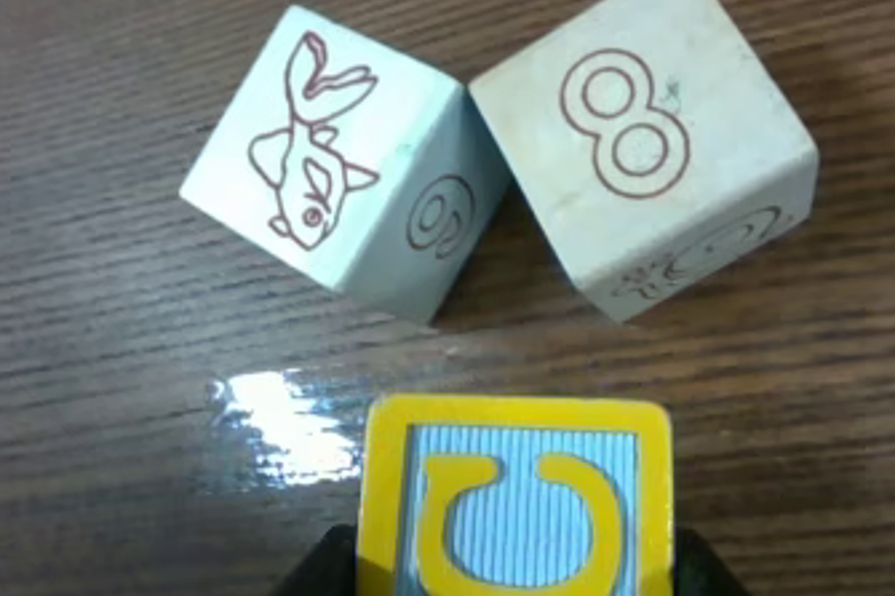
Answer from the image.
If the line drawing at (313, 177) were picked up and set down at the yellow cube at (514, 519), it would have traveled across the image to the right.
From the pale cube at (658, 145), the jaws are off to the left as seen in the photo.
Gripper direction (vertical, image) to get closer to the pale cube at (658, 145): up.
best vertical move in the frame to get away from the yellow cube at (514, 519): down
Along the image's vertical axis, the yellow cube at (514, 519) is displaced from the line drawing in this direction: down.
